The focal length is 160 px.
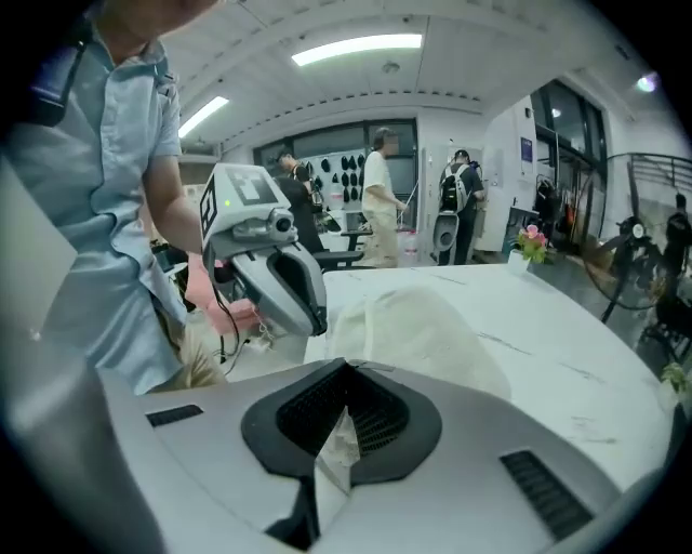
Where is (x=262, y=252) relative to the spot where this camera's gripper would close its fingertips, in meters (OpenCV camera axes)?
(-0.081, -0.082, 0.051)

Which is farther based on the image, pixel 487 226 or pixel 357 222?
pixel 357 222

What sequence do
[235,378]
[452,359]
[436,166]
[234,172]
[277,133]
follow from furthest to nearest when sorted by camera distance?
1. [277,133]
2. [436,166]
3. [235,378]
4. [452,359]
5. [234,172]

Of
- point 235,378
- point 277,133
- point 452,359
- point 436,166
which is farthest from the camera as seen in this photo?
point 277,133

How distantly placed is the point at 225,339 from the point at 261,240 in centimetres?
149.1

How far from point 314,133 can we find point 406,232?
9.047ft

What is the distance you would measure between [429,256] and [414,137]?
224.3 cm

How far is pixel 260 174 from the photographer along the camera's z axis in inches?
6.24

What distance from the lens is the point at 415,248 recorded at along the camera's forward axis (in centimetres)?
246.2

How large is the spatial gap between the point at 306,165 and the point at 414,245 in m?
2.722

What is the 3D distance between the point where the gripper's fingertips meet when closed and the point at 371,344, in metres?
0.137

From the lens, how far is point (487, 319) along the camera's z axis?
0.798 ft

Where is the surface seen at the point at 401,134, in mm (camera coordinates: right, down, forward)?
(1007, -2686, 2346)

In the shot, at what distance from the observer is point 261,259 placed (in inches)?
5.97

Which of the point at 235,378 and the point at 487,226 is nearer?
the point at 235,378

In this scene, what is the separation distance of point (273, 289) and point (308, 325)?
0.149 ft

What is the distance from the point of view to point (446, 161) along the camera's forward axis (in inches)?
72.86

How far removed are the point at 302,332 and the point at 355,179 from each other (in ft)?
11.252

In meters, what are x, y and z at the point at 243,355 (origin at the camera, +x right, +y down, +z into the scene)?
(-0.778, 0.567, 1.050)

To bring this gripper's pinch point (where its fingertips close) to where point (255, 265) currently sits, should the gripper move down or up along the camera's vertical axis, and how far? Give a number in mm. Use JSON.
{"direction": "up", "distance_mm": 67}

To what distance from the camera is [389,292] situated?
0.344m

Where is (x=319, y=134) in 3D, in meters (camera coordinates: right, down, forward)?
(-0.558, -2.950, 2.648)

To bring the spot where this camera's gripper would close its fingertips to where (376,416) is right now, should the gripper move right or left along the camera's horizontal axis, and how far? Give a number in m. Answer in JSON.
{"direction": "right", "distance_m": 0.024}

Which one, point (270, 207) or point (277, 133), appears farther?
point (277, 133)

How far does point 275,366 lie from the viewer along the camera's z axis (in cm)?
98.7

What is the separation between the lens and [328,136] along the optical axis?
103.91 inches

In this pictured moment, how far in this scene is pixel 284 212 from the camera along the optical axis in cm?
17.0
